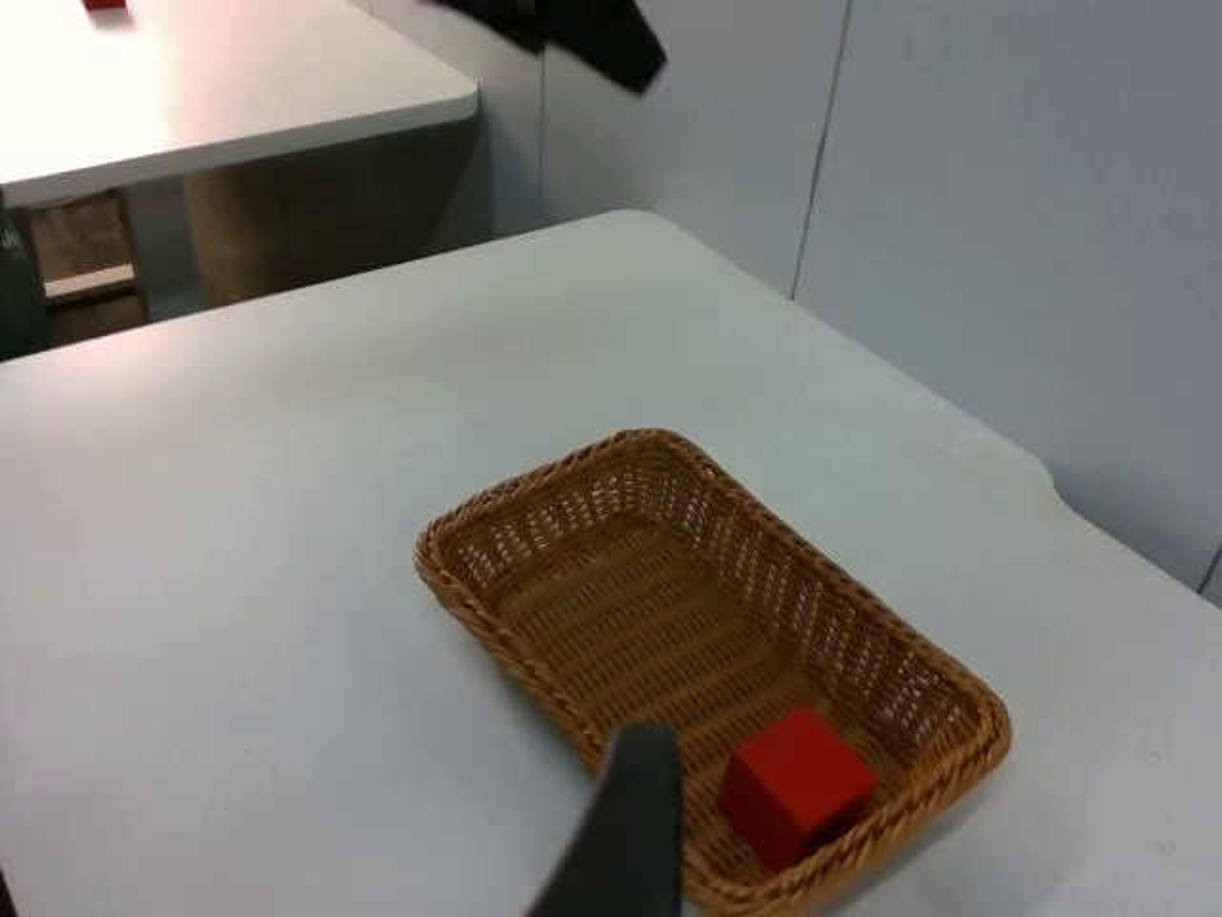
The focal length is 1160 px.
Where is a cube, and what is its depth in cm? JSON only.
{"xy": [795, 784], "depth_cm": 52.2}
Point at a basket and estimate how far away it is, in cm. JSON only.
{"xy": [631, 583], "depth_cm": 69.9}
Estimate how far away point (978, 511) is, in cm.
79.7
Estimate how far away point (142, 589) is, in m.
0.673
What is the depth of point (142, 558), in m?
0.692
